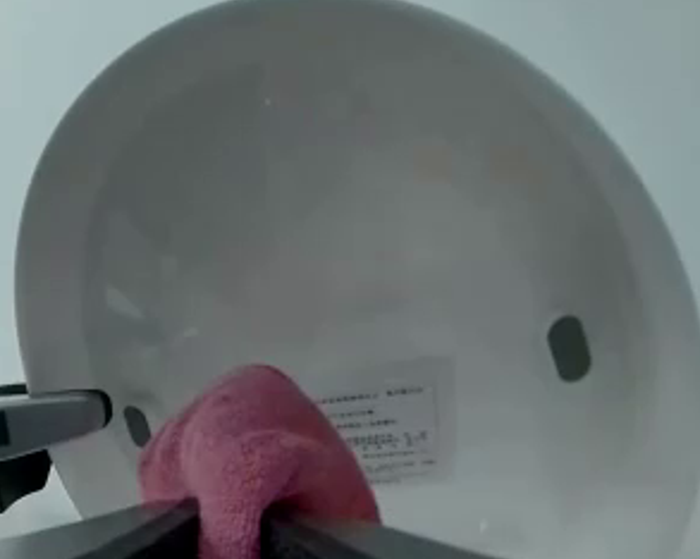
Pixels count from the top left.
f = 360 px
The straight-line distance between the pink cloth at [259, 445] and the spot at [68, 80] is 0.881 m.
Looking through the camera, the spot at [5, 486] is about 0.135 m away.
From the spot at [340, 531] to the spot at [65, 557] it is 0.066 m.
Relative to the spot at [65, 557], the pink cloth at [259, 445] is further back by 0.052 m.
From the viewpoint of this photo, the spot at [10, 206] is 0.636 m away.
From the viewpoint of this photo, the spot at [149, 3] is 0.541 m away.
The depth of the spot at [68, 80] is 0.579 m.
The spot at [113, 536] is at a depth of 0.057 m.
